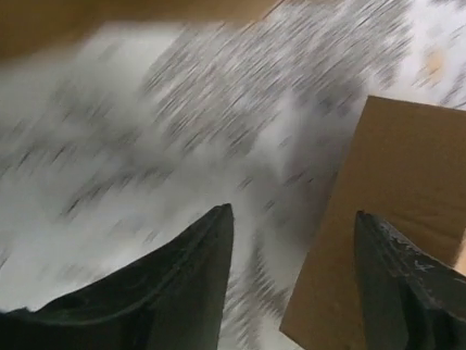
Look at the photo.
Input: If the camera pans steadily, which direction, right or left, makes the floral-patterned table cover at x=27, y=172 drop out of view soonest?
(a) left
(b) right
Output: b
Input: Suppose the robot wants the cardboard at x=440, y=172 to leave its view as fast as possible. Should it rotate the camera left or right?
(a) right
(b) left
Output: b
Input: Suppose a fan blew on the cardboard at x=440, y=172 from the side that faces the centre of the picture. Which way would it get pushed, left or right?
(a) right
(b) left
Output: a
